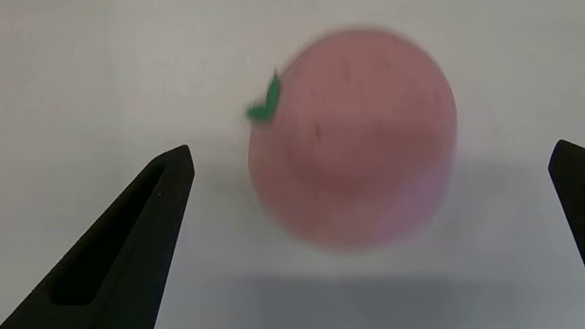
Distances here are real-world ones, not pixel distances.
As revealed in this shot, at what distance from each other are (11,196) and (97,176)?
30 millimetres

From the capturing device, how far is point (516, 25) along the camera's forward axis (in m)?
0.179

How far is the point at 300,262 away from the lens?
17.9 centimetres

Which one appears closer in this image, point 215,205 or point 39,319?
point 39,319

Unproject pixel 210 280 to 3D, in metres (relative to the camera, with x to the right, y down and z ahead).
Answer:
(-0.031, 0.044, 0.178)

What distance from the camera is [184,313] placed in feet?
0.583

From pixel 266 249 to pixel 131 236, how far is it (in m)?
0.090

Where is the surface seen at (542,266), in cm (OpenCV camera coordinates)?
(10.3, 4.2, 18.4)

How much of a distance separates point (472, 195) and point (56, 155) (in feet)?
0.513

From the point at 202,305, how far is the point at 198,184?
0.046m

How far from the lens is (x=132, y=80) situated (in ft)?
0.568

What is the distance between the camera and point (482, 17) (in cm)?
17.8

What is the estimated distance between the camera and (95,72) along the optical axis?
0.172 metres

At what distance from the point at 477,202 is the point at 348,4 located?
0.301 ft

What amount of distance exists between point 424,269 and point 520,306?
4.5 cm

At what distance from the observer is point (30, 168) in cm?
17.3

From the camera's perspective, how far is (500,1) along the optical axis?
0.178 meters

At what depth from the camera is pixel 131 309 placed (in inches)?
3.47

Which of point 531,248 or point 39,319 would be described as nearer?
point 39,319

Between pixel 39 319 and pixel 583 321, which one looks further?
pixel 583 321

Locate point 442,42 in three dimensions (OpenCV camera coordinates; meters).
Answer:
(0.058, -0.047, 0.177)
